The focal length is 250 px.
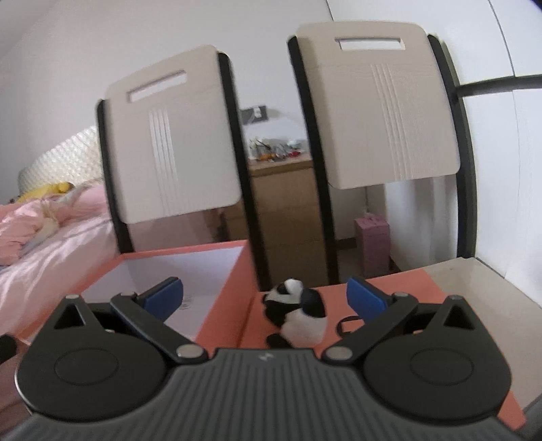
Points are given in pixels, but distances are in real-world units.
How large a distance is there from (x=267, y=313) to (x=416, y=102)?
0.457m

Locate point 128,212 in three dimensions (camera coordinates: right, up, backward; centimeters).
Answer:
(-30.7, 1.8, -51.0)

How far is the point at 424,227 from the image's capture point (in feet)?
2.310

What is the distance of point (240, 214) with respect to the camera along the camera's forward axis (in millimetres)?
954

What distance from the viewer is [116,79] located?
1211 mm

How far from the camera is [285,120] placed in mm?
1248

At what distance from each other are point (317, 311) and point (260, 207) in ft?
2.301

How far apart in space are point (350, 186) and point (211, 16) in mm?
1373

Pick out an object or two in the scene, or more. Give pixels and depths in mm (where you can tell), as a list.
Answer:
- small black-and-white panda plush (298, 312): 281 mm
- flat pink lid (389, 288)
- wooden nightstand (281, 210): 952 mm
- box (223, 288): 303 mm
- floor (350, 262): 1265 mm

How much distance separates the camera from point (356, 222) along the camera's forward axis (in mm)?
1157

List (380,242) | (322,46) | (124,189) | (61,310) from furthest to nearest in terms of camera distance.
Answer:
(380,242), (124,189), (322,46), (61,310)

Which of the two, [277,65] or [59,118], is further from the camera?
[59,118]

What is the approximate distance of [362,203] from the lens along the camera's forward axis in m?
1.334

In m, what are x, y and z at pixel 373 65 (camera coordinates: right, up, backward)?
(0.205, 0.293, -0.382)

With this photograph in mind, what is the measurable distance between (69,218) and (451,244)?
1445mm

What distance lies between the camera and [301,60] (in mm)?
394

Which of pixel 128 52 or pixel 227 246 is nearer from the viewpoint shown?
pixel 227 246

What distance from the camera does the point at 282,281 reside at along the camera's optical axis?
1.048 metres
